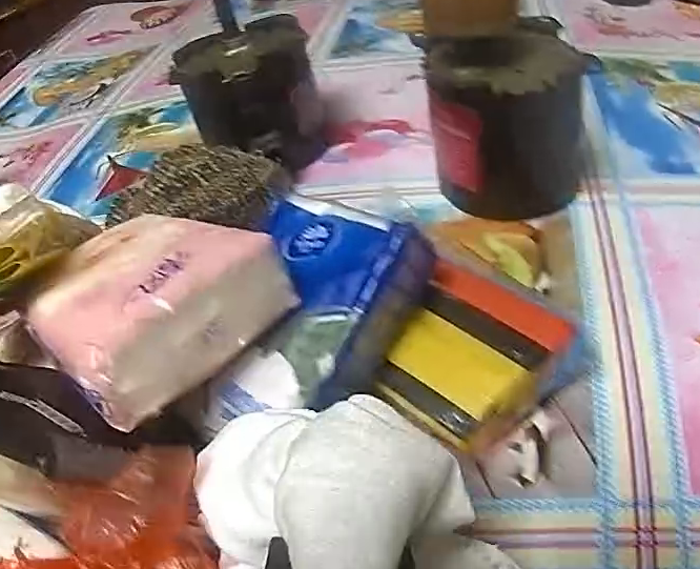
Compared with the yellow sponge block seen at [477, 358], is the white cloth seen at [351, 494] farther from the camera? No
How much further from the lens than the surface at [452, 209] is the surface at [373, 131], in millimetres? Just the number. 59
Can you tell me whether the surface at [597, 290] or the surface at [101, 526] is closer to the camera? surface at [101, 526]
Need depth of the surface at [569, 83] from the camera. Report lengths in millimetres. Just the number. 207
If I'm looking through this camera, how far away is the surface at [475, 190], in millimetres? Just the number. 233
